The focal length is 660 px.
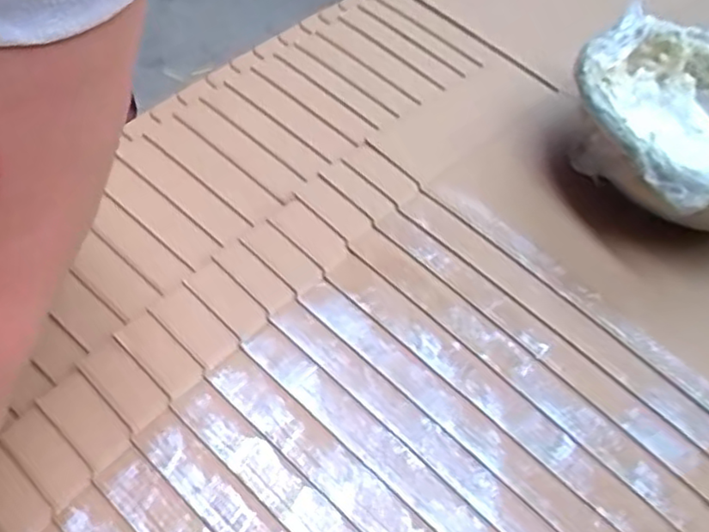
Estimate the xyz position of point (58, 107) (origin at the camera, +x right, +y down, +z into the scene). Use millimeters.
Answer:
(-94, -50, 203)

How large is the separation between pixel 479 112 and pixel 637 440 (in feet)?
0.96

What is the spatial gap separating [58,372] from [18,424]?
0.04 metres

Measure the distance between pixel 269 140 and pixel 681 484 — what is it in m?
0.36

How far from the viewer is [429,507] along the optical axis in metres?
0.36

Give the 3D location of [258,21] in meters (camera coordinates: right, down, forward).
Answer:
(-0.270, -0.676, 1.825)

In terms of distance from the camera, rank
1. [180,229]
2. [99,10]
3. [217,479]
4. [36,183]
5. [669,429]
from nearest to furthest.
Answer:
[99,10], [36,183], [217,479], [669,429], [180,229]

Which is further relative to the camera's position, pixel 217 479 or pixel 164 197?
pixel 164 197

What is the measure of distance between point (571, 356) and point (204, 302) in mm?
234

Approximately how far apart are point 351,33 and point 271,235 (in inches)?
9.83

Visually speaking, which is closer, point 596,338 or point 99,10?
point 99,10

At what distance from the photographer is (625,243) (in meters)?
0.48

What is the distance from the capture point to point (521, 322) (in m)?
0.42

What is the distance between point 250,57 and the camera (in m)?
0.57

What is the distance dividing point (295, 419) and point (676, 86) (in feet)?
1.39

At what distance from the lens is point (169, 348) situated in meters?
0.40

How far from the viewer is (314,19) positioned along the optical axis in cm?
61.0

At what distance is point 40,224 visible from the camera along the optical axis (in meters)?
0.22

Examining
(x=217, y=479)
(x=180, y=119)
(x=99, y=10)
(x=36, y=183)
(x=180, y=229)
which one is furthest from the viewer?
(x=180, y=119)

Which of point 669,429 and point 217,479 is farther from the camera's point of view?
point 669,429

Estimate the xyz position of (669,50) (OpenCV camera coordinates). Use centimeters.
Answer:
(24.5, -16.9, 54.0)

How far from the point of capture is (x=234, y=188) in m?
0.49

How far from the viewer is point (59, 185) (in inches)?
8.69
